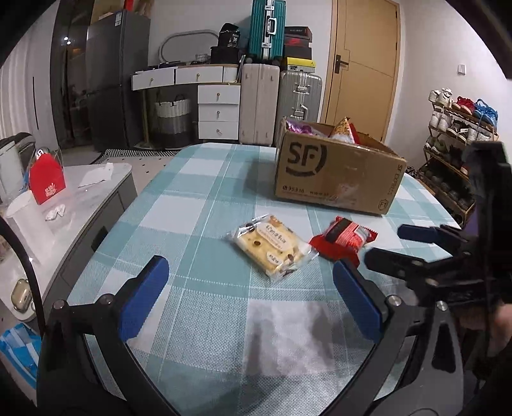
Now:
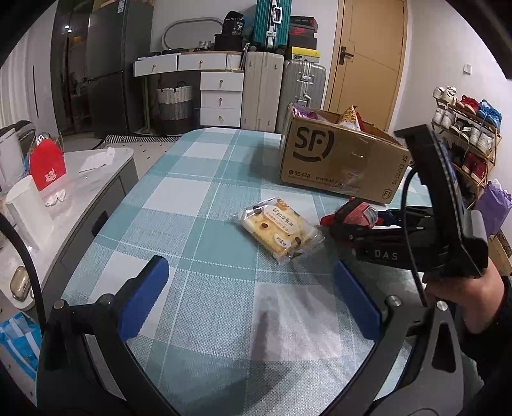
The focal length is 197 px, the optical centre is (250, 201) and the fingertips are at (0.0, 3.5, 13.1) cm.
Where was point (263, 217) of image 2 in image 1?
[256, 234]
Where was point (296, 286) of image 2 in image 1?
[289, 302]
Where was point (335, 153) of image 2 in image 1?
[328, 167]
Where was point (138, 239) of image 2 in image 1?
[134, 257]
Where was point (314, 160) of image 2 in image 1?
[308, 175]
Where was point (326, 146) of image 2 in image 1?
[319, 160]
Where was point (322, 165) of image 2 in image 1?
[316, 179]
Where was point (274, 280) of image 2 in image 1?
[267, 297]
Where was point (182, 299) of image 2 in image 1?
[176, 316]
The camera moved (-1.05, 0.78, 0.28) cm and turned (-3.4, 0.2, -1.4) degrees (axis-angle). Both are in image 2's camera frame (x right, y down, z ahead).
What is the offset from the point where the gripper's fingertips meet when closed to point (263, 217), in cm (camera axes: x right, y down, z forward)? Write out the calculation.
In image 1: (256, 234)
Lens distortion: small
Corrected for the turn = (256, 234) rotated by (3.4, -0.2, 1.4) degrees = (255, 222)
Shift in x = 255 - 263 = -8 px, too small to triangulate
Depth ≈ 24.8 cm
Right of the camera = (x - centre x) × depth / focal length = (263 - 250) × 24.8 / 197 = 1.6 cm
Down from the camera = (y - centre y) × depth / focal length = (217 - 201) × 24.8 / 197 = 2.0 cm
From the fingertips = (right, down, depth) - fingertips = (1.6, 2.0, 24.8) - (0.0, 3.5, 13.1) = (1.6, -1.5, 11.7) cm
Between the fingers? no
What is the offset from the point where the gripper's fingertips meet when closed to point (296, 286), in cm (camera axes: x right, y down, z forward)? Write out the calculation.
In image 1: (289, 302)
Lens distortion: significant, but it mostly cancels in the depth
Corrected for the turn = (289, 302) rotated by (3.4, -0.2, 1.4) degrees = (285, 288)
Shift in x = 285 - 296 = -11 px
Pixels from centre = 285 - 250 = 35 px
Depth = (focal length × move right - pixels from centre × move ahead) / shift = (197 × (-1.05) - 35 × 0.28) / (-11) = (-206.85 - 9.8) / (-11) = -216.65 / (-11) = 19.7 cm
Right of the camera ≈ 4.9 cm
Down from the camera ≈ 9.3 cm
From the fingertips = (right, down, depth) - fingertips = (4.9, 9.3, 19.7) - (0.0, 3.5, 13.1) = (4.9, 5.8, 6.6) cm
Between the fingers? no
